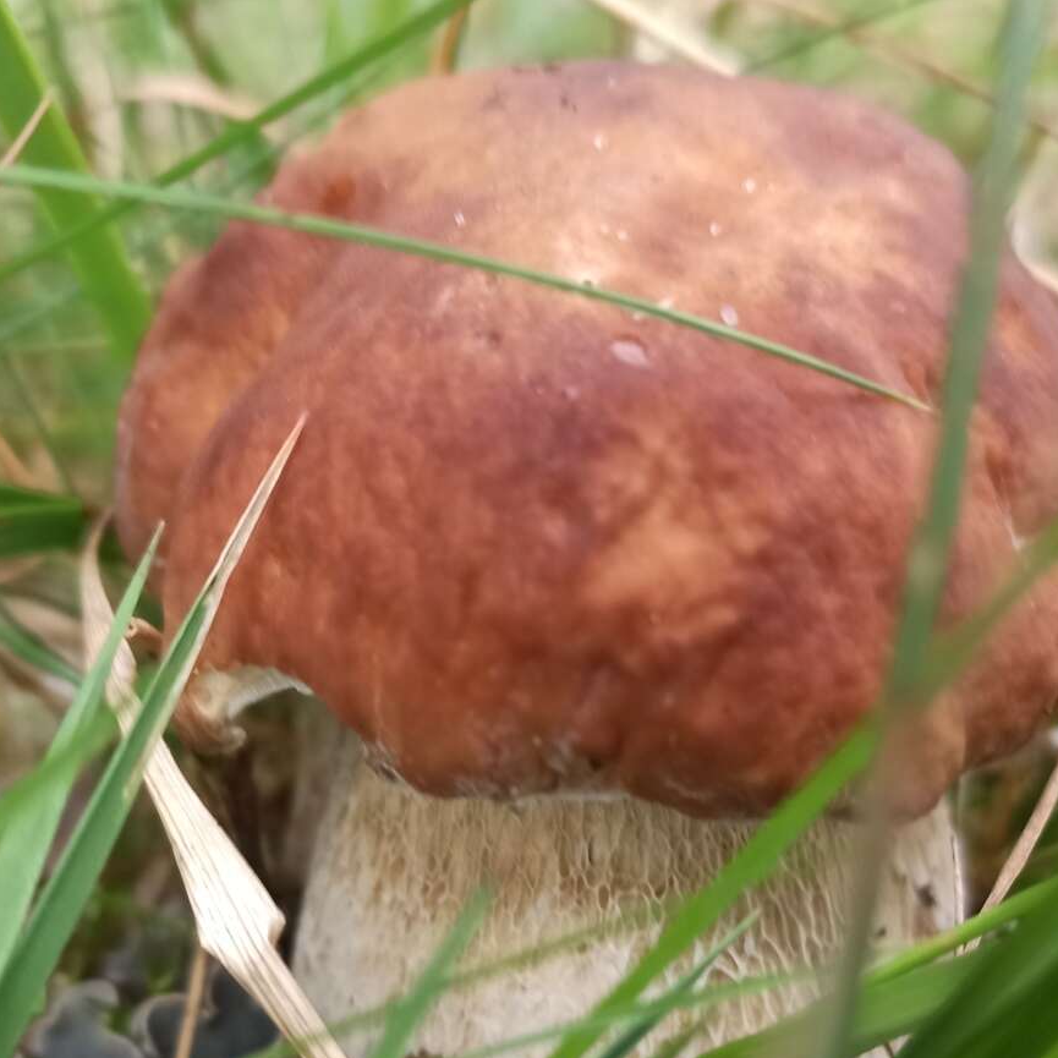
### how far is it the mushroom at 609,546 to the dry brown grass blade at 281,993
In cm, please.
3.8 cm

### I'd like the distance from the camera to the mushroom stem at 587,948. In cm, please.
14.9 cm

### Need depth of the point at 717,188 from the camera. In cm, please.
14.2 cm

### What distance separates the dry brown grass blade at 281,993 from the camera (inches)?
5.0 in

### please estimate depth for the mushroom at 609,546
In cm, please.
12.4 cm

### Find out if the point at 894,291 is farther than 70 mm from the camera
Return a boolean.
true

